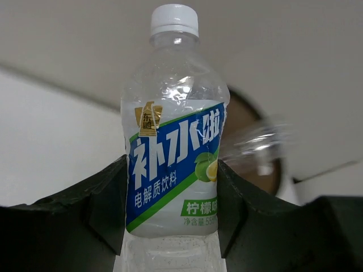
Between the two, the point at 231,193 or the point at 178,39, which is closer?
the point at 231,193

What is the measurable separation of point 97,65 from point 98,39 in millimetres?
53

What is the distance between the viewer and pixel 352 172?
2.291 feet

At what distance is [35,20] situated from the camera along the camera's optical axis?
1.094 feet

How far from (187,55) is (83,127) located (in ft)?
1.38

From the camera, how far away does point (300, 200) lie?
815 millimetres

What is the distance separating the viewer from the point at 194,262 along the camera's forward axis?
4.86 inches

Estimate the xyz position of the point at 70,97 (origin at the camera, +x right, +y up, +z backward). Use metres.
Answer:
(-0.235, 0.086, -0.469)

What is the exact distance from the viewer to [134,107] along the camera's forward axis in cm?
12.1

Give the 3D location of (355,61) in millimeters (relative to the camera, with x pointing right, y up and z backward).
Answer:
(329, 144, -415)

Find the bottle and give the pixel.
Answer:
(173, 152)

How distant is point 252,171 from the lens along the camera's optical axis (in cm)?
37.1

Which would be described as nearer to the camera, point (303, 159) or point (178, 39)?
point (178, 39)

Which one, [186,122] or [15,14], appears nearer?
[186,122]

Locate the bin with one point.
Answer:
[242,113]

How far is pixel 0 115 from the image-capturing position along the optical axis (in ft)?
1.34

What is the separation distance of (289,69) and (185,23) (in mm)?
361

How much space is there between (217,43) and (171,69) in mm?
285

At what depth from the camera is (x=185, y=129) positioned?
0.11 metres
